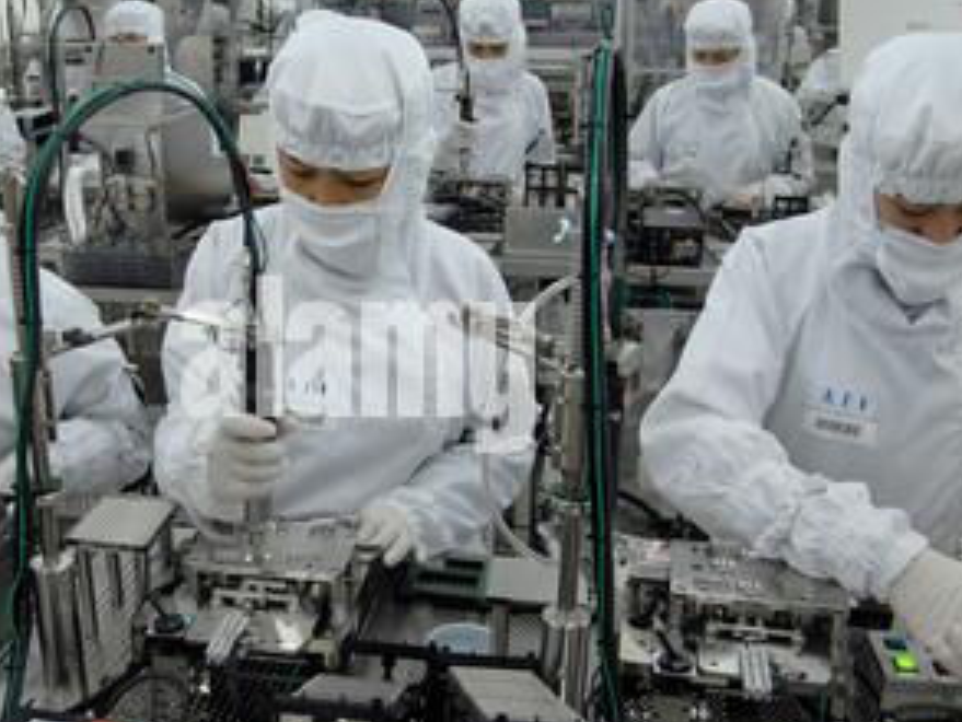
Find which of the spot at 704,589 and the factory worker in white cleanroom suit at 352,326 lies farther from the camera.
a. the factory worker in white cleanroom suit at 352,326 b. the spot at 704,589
a
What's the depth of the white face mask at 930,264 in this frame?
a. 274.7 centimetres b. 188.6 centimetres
b
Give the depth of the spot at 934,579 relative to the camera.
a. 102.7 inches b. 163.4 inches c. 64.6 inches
c
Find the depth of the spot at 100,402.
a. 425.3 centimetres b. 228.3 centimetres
b
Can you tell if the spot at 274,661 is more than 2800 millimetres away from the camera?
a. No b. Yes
a
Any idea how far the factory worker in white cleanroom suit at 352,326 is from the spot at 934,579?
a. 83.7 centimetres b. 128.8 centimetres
a
